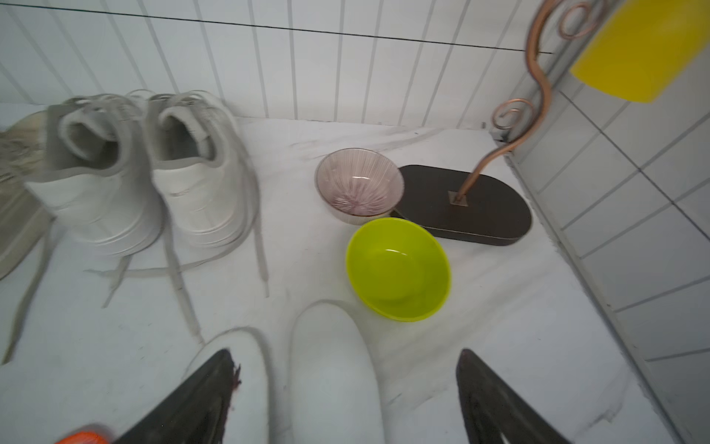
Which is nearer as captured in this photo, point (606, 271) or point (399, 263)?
point (399, 263)

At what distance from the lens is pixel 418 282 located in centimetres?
29.7

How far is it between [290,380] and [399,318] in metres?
0.117

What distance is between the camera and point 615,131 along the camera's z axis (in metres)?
0.353

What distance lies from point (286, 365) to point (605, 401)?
328mm

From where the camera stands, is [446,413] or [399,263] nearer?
[446,413]

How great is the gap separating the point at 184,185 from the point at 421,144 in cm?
41.5

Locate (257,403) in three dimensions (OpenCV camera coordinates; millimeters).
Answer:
(-78, 150, 219)

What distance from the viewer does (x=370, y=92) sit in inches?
18.73

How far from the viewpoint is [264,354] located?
253 millimetres

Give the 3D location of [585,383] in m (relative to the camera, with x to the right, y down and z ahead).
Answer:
(0.254, 0.159, 0.262)

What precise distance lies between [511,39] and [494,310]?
0.413 metres

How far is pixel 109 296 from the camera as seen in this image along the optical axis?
0.274m

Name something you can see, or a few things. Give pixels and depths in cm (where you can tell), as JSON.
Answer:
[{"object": "lime green bowl", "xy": [397, 269], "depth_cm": 31.0}, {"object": "pink glass bowl", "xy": [359, 186]}]

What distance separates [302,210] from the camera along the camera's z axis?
0.370 meters

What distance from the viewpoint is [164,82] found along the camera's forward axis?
17.28 inches

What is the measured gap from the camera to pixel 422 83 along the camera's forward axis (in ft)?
1.533

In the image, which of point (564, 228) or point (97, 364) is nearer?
point (97, 364)
